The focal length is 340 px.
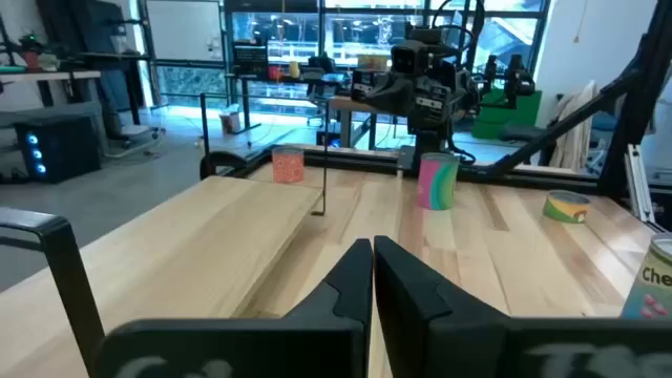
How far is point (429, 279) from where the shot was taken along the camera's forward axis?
74 millimetres

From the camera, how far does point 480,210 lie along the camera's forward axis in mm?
589

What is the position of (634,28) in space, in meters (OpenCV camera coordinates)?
(2.950, -1.636, 3.366)

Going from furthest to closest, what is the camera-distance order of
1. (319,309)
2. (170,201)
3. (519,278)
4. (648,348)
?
1. (170,201)
2. (519,278)
3. (319,309)
4. (648,348)

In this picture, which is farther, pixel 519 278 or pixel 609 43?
pixel 609 43

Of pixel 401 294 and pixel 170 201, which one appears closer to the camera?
pixel 401 294

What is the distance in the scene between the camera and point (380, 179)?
716 millimetres

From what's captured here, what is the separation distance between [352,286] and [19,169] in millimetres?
3582

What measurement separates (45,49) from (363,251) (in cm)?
414.6

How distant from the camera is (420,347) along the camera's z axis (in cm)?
6.4

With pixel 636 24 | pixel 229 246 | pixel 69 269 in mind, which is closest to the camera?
pixel 69 269

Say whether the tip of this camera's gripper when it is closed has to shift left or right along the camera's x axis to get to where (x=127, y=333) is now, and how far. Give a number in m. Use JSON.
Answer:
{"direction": "left", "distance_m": 0.032}

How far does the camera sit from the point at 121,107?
144.23 inches

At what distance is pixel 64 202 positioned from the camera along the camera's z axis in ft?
7.32

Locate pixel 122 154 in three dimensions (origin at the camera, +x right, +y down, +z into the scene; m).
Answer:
(-1.958, -0.342, 3.047)

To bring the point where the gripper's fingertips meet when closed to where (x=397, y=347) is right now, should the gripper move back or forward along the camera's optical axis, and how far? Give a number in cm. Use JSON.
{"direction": "back", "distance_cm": 3.0}

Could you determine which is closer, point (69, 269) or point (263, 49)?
point (69, 269)

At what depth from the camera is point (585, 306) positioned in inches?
14.49

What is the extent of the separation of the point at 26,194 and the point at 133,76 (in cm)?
196.9

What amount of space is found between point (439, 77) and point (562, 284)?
0.35 m

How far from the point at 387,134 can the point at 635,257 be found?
2826 mm

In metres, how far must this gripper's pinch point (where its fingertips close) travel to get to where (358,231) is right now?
0.39

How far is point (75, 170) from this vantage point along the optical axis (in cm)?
267.0

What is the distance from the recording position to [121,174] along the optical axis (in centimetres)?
272.7

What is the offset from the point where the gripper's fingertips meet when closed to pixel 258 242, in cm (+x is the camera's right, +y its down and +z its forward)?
(-9.9, 3.5, 26.7)

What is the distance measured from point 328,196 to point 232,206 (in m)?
0.20

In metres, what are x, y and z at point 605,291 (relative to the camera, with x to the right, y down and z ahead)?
(0.311, 0.115, 0.393)
